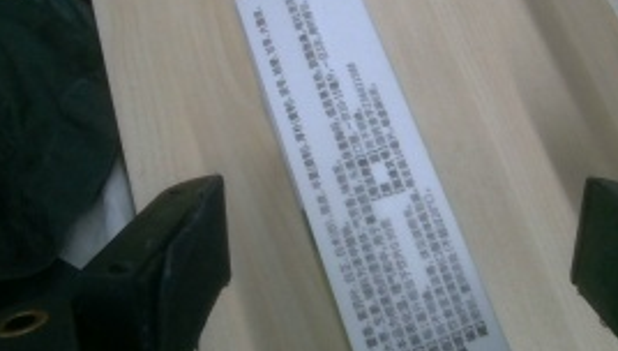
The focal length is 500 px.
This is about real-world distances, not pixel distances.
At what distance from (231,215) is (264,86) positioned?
94 millimetres

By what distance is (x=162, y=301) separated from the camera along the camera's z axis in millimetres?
72

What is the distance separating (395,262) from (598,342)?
0.13 m

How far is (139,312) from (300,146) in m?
0.05

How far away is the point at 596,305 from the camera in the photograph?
9.1cm

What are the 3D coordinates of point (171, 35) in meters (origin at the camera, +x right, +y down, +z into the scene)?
(-0.057, -0.058, 0.215)

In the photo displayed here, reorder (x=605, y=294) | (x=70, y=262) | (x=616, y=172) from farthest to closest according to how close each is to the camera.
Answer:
(x=70, y=262) > (x=616, y=172) > (x=605, y=294)

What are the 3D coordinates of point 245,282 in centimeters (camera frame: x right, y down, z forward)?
(-2.2, 3.9, 18.5)

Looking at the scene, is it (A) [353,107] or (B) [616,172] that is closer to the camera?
(A) [353,107]

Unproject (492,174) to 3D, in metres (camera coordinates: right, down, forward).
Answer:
(0.072, 0.000, 0.190)

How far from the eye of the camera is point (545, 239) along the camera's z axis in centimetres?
18.2

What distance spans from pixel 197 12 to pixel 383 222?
0.16 m

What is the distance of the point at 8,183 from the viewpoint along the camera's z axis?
0.27 metres

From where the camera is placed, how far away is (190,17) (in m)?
0.22

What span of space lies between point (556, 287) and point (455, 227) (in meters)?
0.11

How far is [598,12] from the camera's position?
0.679ft

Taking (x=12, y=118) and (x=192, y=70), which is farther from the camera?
(x=12, y=118)

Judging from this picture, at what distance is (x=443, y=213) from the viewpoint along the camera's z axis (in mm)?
95

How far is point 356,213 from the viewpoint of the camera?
0.10 m

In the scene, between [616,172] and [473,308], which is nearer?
[473,308]

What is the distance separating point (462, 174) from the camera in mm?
191

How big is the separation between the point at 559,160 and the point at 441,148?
4.7 centimetres

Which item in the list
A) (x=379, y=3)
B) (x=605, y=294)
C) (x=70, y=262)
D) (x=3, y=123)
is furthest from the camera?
(x=3, y=123)
